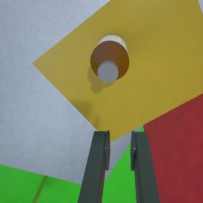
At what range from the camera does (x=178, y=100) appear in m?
0.44

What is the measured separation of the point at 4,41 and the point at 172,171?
0.82 m

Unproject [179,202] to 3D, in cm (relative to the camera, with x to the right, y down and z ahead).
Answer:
(33.3, 43.0, 61.1)

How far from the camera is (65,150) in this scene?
58.1cm

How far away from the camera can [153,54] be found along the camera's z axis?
0.38 metres

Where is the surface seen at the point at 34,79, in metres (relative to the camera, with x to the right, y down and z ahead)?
(-0.177, -0.059, 0.456)

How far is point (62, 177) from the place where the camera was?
2.154 ft

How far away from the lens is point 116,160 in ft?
1.92

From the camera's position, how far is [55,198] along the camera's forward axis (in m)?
1.86

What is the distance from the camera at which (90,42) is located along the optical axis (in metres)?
0.39

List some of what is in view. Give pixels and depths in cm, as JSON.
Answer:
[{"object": "bottle", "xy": [111, 54], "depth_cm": 24.3}]

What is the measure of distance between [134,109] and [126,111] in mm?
26

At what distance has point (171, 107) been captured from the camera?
0.45 meters

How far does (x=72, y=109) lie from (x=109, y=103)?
4.58 inches
